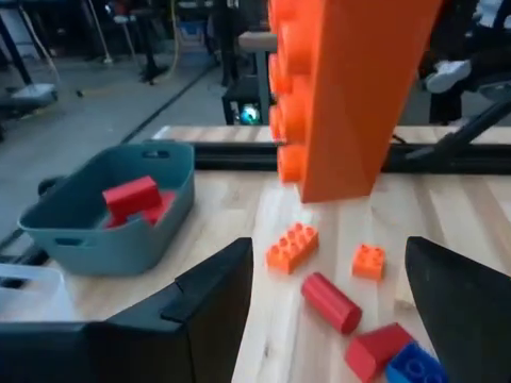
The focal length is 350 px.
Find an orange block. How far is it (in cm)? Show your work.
Location: (290, 251)
Endpoints: (272, 268), (313, 228)
Span in the image = sqrt((313 - 272)^2 + (268 - 228)^2) = 57 px
Physical span ≈ 6.9 cm
Depth = focal length * physical span / span in the image = 350 * 6.9 / 57 = 42.4 cm
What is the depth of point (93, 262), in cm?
37.7
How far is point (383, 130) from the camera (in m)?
0.094
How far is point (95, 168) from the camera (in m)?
0.486
